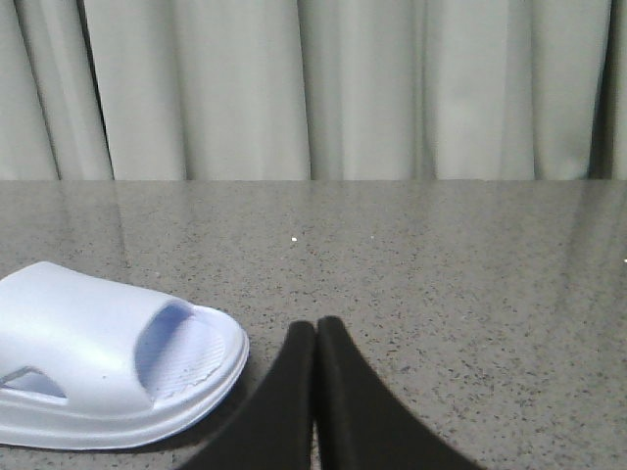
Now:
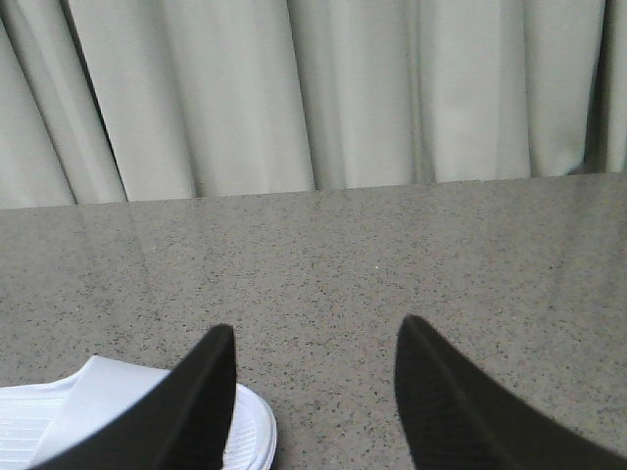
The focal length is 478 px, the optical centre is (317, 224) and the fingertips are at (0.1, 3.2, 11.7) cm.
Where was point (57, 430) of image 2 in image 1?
out of view
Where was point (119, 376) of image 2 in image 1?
[69, 279]
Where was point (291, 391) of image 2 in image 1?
[270, 330]
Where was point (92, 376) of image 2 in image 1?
[34, 279]
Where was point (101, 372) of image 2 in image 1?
[47, 277]
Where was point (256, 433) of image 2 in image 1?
[225, 346]
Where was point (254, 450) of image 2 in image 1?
[221, 359]
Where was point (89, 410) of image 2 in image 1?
[27, 309]
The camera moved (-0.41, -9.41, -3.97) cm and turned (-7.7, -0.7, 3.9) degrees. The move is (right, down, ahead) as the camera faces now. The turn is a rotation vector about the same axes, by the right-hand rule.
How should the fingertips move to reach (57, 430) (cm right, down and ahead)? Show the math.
Same point in image 1: out of view, so can't triangulate
Depth ≈ 26.4 cm
Right of the camera ≈ -14.2 cm
Down from the camera ≈ 11.2 cm
From the fingertips = (right, down, depth) − fingertips = (-14.2, 11.2, 26.4) − (0.1, 3.2, 11.7) = (-14.3, 8.0, 14.7) cm
Between the fingers? no
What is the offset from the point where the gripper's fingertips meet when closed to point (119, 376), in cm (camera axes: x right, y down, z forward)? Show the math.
Same point in image 1: (69, 279)
Lens distortion: small
Without the rotation = (69, 279) rotated by (7.7, 0.7, -3.9) degrees = (81, 231)
Shift in y = 231 − 376 = -145 px
Pixels from centre = 231 − 224 = 7 px
Depth = (focal length × move down − pixels from centre × move ahead) ÷ shift = (478 × (-9.41) − 7 × (-3.97)) ÷ (-145) = (-4497.98 − (-27.79)) ÷ (-145) = -4470.19 ÷ (-145) = 30.8 cm
Right of the camera ≈ -12.6 cm
Down from the camera ≈ 9.7 cm
From the fingertips = (right, down, depth) − fingertips = (-12.6, 9.7, 30.8) − (0.1, 3.2, 11.7) = (-12.7, 6.5, 19.1) cm
Between the fingers? no
